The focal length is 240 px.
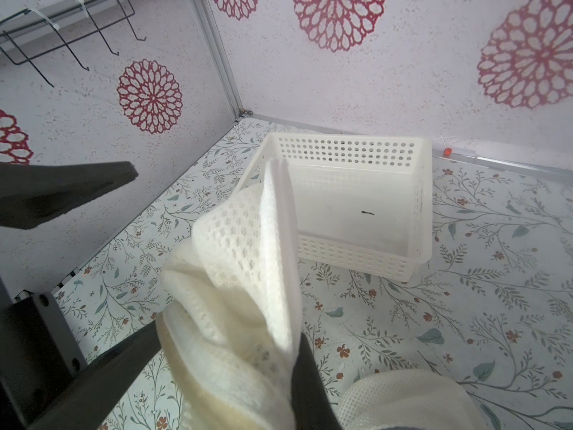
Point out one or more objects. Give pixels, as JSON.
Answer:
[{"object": "laundry bag", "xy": [241, 282]}]

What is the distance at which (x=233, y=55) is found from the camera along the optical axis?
2.365 feet

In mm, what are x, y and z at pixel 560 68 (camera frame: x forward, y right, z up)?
(386, 441, 219)

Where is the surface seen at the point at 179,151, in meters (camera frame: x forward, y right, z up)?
(0.746, -0.335, 0.187)

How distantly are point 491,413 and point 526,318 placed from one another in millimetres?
130

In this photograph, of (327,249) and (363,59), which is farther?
(363,59)

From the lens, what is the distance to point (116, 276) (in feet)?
1.687

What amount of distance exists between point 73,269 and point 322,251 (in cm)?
65.2

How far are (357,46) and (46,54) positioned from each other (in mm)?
624

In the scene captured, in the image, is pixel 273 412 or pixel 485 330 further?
pixel 485 330

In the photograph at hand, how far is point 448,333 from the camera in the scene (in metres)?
0.338

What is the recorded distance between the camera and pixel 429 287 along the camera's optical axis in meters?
0.376

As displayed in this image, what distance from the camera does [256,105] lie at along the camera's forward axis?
0.809 meters

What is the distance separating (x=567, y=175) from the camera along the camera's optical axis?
17.28 inches

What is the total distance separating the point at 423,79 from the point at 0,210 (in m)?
0.629

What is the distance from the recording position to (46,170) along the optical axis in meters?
0.121

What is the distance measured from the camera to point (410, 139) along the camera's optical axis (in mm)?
462

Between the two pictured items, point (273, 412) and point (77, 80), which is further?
point (77, 80)
